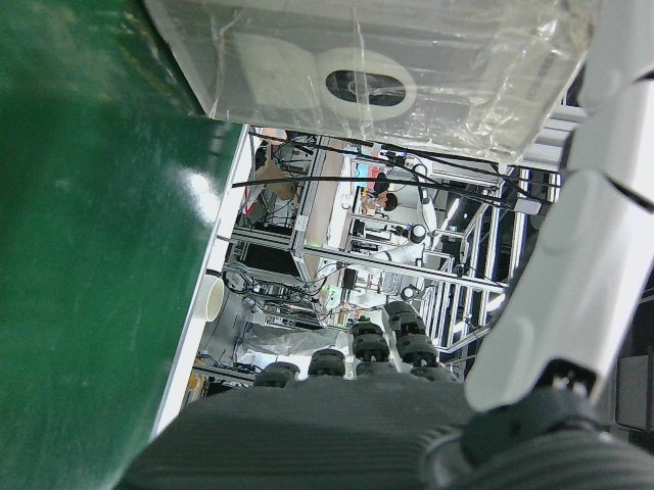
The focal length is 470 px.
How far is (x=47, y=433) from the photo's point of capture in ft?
0.605

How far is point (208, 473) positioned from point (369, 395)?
0.041 m

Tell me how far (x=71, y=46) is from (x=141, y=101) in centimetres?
4.9

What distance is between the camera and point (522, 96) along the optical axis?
0.738 feet

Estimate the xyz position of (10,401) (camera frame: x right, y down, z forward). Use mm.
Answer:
(-109, 53, 162)

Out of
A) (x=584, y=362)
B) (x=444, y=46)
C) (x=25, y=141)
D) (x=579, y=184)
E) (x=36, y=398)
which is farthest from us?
(x=444, y=46)

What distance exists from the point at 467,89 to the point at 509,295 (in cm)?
16.0

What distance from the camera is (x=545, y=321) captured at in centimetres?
8.4

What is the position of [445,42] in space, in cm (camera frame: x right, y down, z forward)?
(4.9, -8.7, 20.0)

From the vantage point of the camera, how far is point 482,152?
27.5 centimetres

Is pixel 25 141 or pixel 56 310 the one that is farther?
pixel 56 310

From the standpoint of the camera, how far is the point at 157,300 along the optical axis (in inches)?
9.84

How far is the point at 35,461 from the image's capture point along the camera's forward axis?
0.181m

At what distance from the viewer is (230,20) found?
21.2 centimetres

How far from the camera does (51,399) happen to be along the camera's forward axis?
0.599 feet

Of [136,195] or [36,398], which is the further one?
[136,195]

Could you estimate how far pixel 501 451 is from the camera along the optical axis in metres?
0.081

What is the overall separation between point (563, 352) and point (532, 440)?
1.6cm

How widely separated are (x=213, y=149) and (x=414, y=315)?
154 mm

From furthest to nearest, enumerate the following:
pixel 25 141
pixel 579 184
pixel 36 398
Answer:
1. pixel 36 398
2. pixel 25 141
3. pixel 579 184

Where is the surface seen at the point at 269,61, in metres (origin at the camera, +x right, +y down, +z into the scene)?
(-0.029, -0.093, 0.235)

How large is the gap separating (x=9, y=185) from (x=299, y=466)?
118mm

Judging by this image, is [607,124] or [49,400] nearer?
[607,124]
